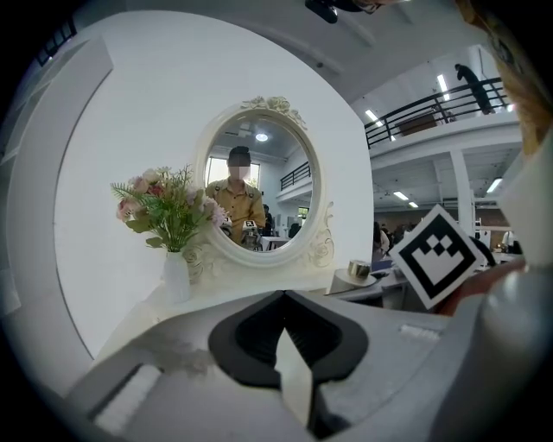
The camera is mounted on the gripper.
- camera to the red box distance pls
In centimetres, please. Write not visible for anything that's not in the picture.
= not visible
